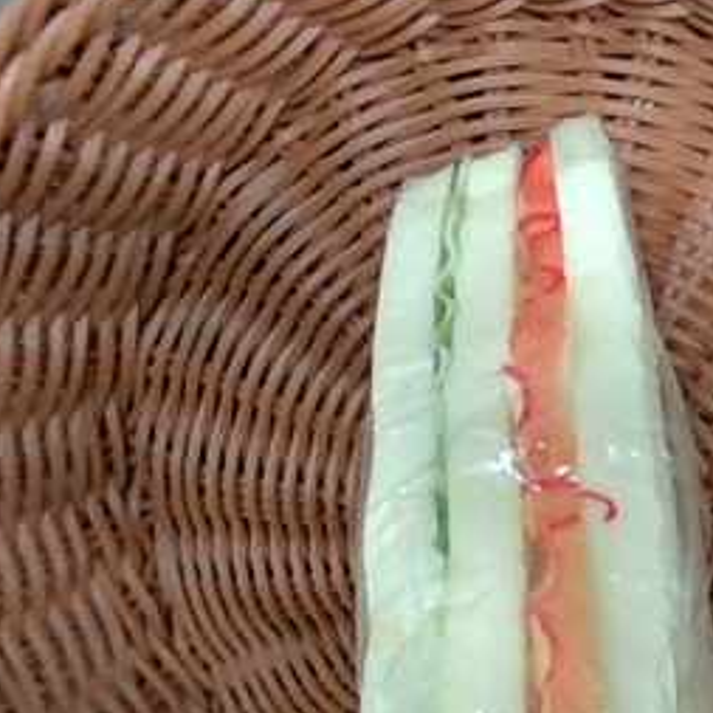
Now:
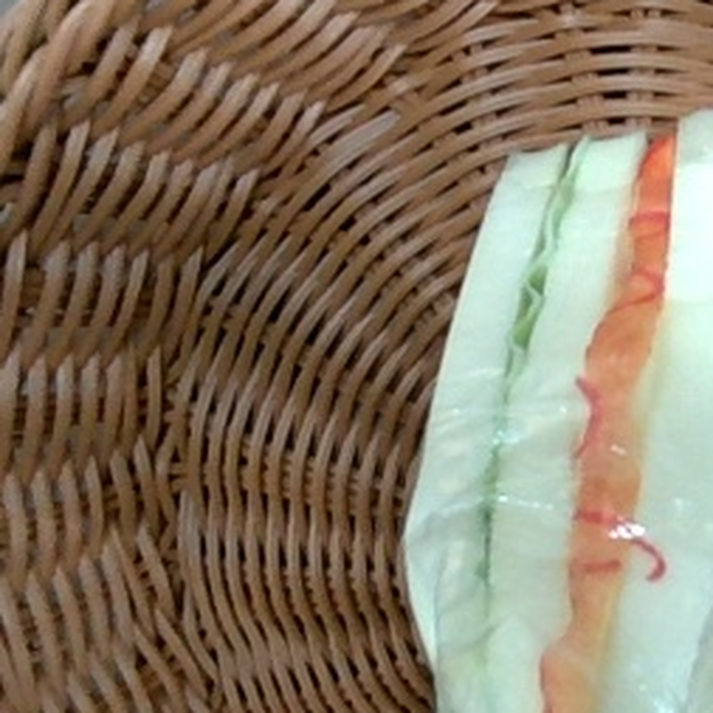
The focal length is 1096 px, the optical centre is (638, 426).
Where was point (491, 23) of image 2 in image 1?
[357, 68]
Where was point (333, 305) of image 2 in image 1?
[260, 340]
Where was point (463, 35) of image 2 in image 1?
[333, 82]
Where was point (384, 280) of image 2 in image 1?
[301, 308]
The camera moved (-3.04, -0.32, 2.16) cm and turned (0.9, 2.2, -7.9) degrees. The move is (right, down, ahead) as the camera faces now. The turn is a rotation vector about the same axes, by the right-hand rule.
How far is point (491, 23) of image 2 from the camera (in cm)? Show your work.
In image 1: (357, 68)
Lens distortion: small
Without the rotation = (357, 68) rotated by (-0.9, -2.2, 7.9) degrees = (365, 45)
Shift in x = 365 - 491 = -126 px
Pixels from centre = 365 - 638 = -273 px
Depth = (focal length * move right - pixels from centre * move ahead) / shift = (1096 * (-3.04) - (-273) * 2.16) / (-126) = (-3331.84 - (-589.68)) / (-126) = -2742.16 / (-126) = 21.8 cm
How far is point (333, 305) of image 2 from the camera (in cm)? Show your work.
In image 1: (260, 340)
Lens distortion: small
Without the rotation = (260, 340) rotated by (-0.9, -2.2, 7.9) degrees = (228, 302)
Shift in x = 228 - 333 = -105 px
Pixels from centre = 228 - 638 = -410 px
Depth = (focal length * move right - pixels from centre * move ahead) / shift = (1096 * (-3.04) - (-410) * 2.16) / (-105) = (-3331.84 - (-885.6)) / (-105) = -2446.24 / (-105) = 23.3 cm
